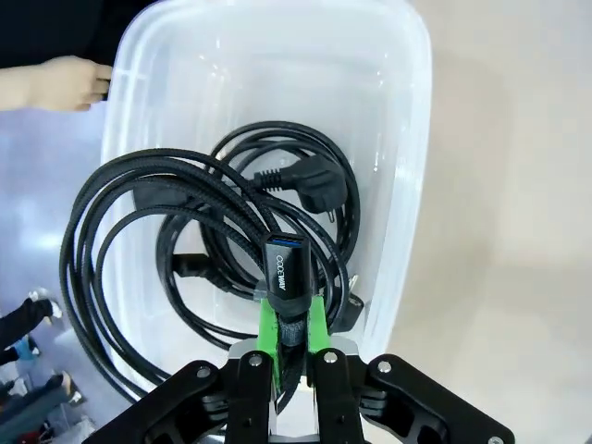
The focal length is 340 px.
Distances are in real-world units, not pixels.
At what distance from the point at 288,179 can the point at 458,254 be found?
164 mm

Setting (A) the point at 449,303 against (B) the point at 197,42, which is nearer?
(B) the point at 197,42

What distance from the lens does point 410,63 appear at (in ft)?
0.525

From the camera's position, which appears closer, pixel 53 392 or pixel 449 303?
pixel 449 303

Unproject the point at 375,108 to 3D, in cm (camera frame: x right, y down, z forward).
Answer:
(6.7, -9.9, 26.2)

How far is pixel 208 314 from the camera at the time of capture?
1.122ft

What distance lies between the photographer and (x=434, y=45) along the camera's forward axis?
24.2cm

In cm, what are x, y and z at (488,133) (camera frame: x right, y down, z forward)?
(16.5, -8.0, 24.5)

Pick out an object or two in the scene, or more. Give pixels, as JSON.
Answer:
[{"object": "braided black cable", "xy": [140, 214]}, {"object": "clear plastic bin", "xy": [411, 185]}]

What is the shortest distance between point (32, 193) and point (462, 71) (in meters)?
2.341

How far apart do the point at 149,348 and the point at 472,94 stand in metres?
0.371

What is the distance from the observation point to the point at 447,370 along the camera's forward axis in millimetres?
292

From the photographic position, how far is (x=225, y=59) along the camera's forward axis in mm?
272

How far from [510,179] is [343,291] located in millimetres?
175

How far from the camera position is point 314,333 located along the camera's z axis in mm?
118

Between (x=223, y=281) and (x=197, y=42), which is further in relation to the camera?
(x=223, y=281)

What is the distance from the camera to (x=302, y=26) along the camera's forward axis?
0.198 m

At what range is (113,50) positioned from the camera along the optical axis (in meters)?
0.449
